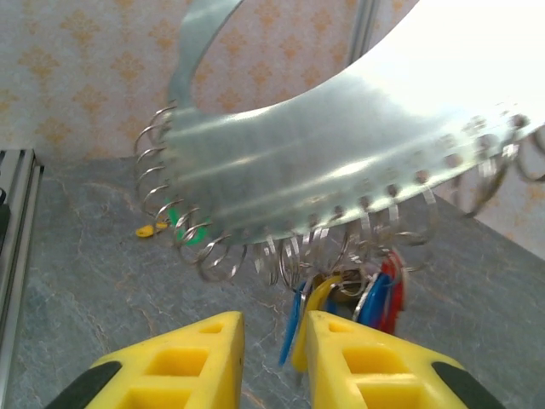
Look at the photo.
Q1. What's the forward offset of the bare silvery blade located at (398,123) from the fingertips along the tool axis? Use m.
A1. Roughly 0.040 m

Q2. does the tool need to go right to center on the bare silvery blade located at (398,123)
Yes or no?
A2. Yes

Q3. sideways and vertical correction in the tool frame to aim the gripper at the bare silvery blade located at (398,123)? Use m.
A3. 0.039 m right / 0.048 m up

